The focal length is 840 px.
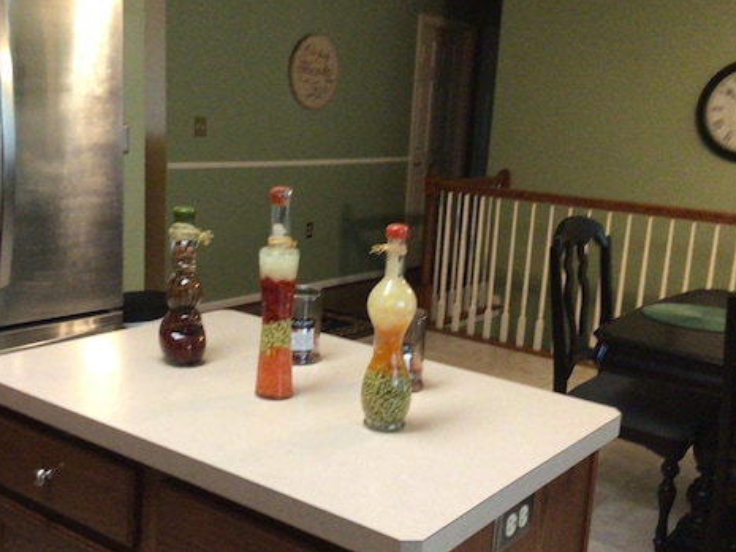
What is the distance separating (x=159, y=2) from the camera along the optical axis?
4436 millimetres

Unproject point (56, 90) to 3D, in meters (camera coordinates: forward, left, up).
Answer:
(2.35, 0.88, 0.52)

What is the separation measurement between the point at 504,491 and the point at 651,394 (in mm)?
1879

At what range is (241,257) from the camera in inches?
220

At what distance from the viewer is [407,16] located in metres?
6.56

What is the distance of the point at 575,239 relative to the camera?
118 inches

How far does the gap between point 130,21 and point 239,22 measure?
2284 mm

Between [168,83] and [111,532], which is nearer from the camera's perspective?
[111,532]

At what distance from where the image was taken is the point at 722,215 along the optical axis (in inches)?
165

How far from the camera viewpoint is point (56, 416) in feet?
4.36

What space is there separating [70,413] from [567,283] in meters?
2.01

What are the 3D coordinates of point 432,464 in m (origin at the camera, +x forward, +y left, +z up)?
(1.17, -0.09, -0.26)

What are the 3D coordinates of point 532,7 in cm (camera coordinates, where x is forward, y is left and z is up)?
(577, -111, 181)

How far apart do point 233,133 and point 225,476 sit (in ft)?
14.7

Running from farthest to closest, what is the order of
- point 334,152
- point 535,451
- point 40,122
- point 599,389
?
point 334,152 > point 599,389 > point 40,122 > point 535,451

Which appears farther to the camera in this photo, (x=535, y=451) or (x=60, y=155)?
(x=60, y=155)

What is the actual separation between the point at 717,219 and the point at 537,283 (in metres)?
1.78

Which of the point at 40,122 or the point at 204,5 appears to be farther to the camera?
the point at 204,5

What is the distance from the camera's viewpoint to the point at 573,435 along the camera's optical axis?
1.33 meters

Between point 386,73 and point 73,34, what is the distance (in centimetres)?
434

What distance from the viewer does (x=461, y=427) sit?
4.36ft

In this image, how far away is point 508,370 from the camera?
14.9ft

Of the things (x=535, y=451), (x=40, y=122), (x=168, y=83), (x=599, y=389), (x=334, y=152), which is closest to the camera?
(x=535, y=451)
